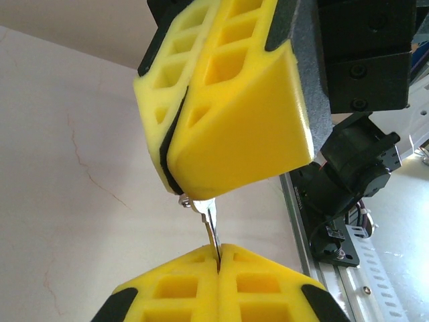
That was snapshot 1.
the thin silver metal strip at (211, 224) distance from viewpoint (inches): 3
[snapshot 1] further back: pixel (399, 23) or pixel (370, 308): pixel (370, 308)
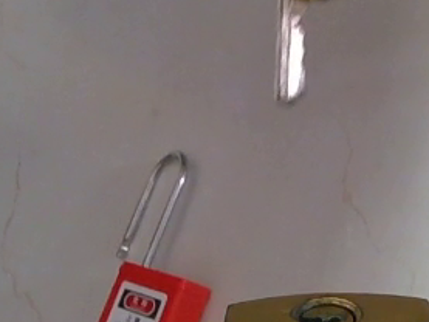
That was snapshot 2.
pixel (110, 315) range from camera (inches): 11
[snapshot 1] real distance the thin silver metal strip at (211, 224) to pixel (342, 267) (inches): 13
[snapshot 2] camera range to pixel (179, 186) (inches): 12
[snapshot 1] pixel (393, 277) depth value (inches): 14
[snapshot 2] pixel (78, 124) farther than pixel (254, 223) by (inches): 4
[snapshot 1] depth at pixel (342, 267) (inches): 13
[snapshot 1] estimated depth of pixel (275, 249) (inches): 13
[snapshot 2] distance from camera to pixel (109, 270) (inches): 12
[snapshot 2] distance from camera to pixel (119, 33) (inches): 15
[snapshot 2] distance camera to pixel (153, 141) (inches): 13
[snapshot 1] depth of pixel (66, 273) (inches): 9
